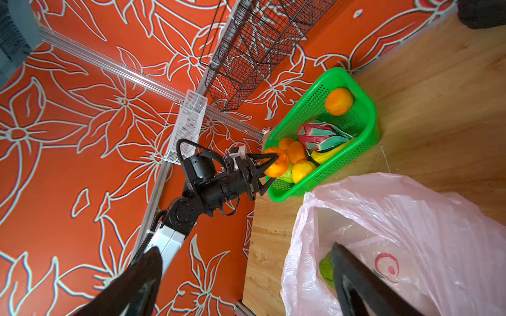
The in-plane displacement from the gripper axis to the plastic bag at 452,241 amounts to 18 cm right and 5 cm down.
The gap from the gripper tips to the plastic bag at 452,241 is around 19 cm.
